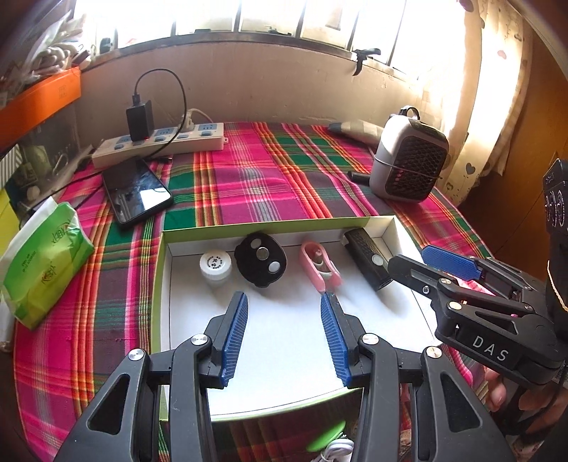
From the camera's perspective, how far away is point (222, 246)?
0.194m

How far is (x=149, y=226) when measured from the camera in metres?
0.210

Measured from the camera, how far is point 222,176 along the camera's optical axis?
0.281 meters

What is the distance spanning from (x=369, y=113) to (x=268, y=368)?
2.139ft

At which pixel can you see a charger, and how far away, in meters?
[140,121], 0.266 meters

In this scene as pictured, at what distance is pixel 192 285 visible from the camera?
17.5 centimetres

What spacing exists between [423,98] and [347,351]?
2.015 feet

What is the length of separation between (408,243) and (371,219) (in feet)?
0.161

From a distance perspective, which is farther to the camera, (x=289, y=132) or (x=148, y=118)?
(x=289, y=132)

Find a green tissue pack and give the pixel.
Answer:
[43,263]

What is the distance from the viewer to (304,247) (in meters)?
0.201

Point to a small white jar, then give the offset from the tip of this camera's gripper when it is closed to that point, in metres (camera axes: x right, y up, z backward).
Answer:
(215, 264), offset (-0.056, 0.016, -0.042)

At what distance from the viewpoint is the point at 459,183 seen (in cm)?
67.7

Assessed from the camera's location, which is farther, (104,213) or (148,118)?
(148,118)

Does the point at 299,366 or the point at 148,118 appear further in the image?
the point at 148,118

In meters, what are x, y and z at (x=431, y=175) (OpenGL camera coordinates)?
(0.225, 0.101, -0.268)

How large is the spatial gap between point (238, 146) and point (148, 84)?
0.280 meters

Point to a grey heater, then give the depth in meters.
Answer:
(408, 163), 0.256 meters

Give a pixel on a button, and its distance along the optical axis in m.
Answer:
[378,260], 0.197 m

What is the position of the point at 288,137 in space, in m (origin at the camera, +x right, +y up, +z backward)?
(0.010, 0.215, -0.414)

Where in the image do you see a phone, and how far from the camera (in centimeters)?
[136, 190], 23.1 centimeters

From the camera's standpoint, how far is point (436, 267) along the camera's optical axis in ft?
0.508

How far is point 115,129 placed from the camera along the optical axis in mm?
344
